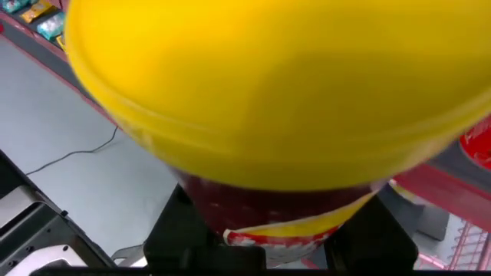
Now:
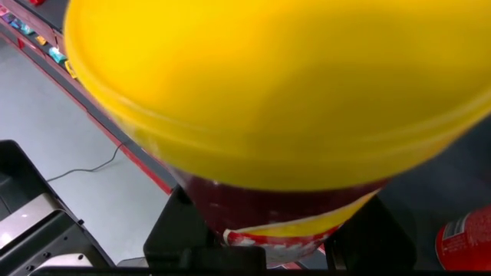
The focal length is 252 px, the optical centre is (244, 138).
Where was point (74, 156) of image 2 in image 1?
[72, 138]
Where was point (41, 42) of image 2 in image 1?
[27, 20]
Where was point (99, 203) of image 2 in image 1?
[102, 182]
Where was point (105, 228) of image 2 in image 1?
[111, 206]
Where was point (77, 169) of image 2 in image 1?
[77, 151]
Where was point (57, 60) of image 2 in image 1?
[47, 37]
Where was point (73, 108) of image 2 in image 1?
[65, 91]
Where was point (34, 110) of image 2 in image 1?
[23, 95]
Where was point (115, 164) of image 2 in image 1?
[115, 143]
